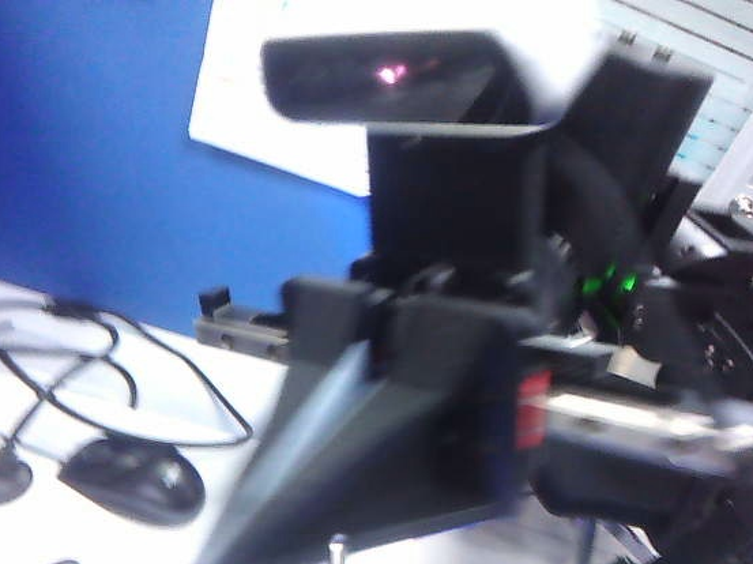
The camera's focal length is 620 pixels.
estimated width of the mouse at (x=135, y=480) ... 2 in
